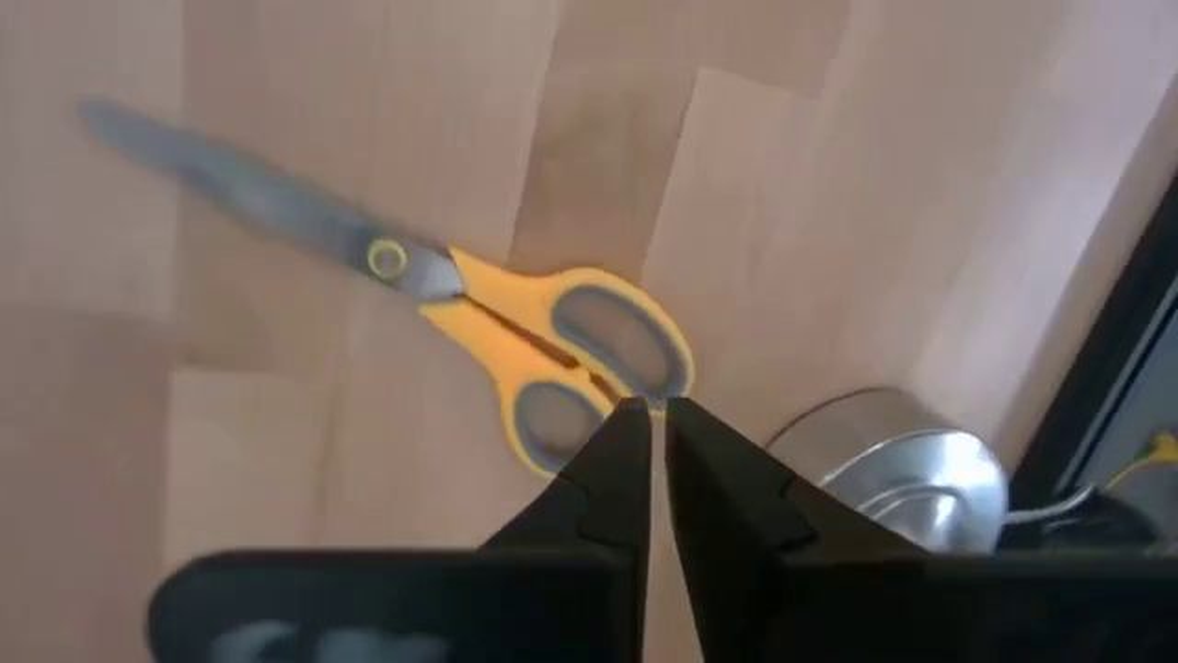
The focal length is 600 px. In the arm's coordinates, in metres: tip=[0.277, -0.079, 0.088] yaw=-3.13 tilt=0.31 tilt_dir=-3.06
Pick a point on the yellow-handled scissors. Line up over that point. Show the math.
Yellow-handled scissors: pixel (534, 343)
Going straight down, the gripper lands at: (534, 296)
Offset right in the picture ≈ 0.000 m
Offset up in the picture ≈ -0.016 m
Picture right, in the arm's axes = (cos(yaw), sin(yaw)) = (cos(-3.13), sin(-3.13)) = (-1.000, -0.012)
Picture up, in the arm's axes = (-sin(yaw), cos(yaw)) = (0.012, -1.000)
Move = offset right × picture right + offset up × picture up = 0.000 × (-1.000, -0.012) + (-0.016) × (0.012, -1.000) = (0.000, 0.016) m
Target = tip + move = (0.277, -0.079) + (0.000, 0.016) = (0.277, -0.063) m
Length of the move = √(0.000² + 0.016²) = 0.016 m
Lined up to begin with (within 0.02 m)? 0.016 < 0.02, so yes
